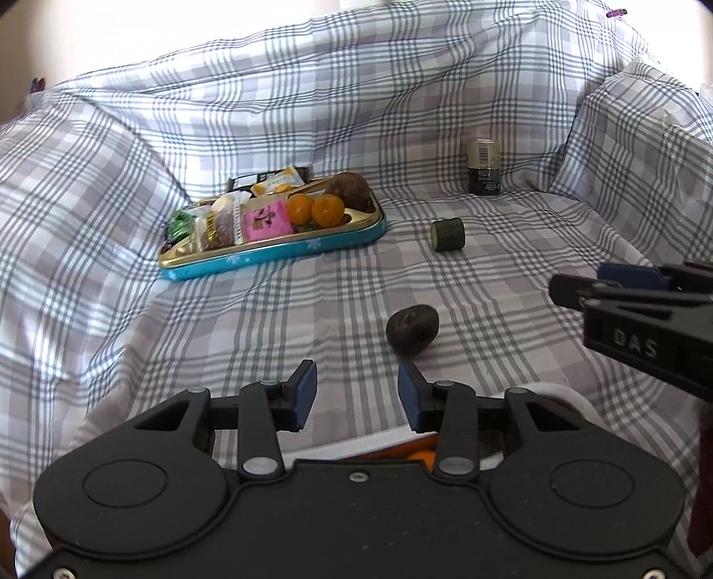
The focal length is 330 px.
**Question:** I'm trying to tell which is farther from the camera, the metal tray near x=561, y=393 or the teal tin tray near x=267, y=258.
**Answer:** the teal tin tray

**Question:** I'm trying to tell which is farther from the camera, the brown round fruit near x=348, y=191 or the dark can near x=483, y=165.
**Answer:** the dark can

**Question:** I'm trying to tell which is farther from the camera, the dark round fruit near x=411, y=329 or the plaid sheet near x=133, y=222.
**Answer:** the plaid sheet

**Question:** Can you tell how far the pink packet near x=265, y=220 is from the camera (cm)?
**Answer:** 39.8 cm

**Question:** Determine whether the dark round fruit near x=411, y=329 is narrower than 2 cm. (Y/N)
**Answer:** N

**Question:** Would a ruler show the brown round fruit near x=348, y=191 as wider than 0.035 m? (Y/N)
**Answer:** Y

